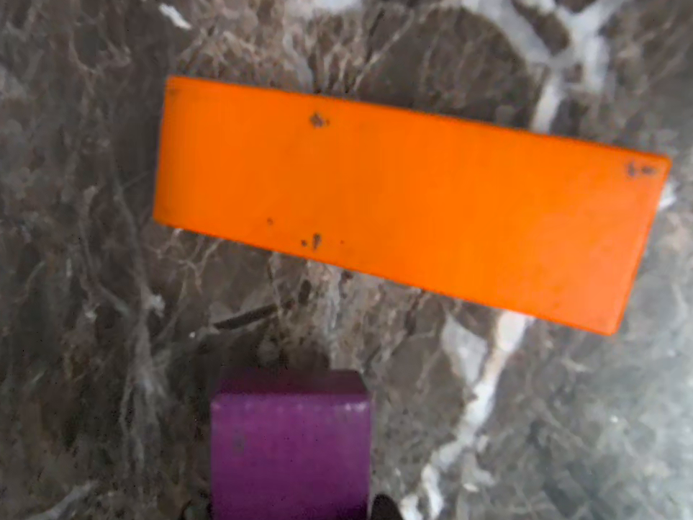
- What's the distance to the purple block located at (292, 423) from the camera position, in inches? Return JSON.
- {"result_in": 3.3}
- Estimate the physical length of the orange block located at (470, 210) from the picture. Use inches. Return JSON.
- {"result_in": 3.4}
